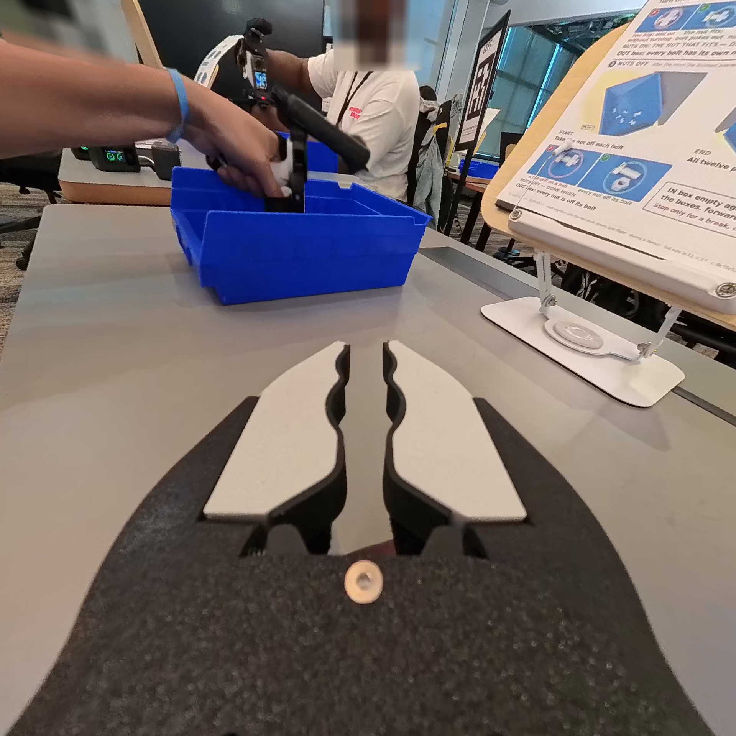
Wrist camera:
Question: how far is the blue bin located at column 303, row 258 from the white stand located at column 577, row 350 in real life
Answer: Somewhere around 35.8 cm.

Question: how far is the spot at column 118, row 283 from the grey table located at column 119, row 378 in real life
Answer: Somewhere around 17.6 cm.

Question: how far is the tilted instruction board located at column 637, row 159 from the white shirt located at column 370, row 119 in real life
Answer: Somewhere around 105.4 cm.

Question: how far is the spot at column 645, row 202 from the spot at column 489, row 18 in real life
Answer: Somewhere around 703.7 cm.

